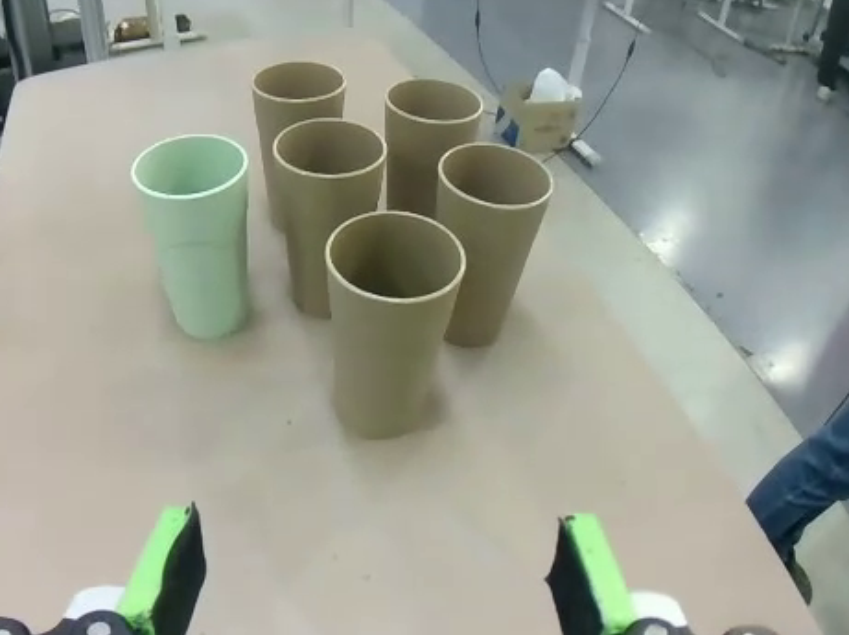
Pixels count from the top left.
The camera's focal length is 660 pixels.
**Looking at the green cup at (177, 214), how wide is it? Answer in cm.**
Looks like 7.1 cm.

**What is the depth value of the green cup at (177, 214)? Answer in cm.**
The camera is 46.1 cm from the green cup at (177, 214).

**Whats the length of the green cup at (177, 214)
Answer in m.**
It measures roughly 0.170 m.

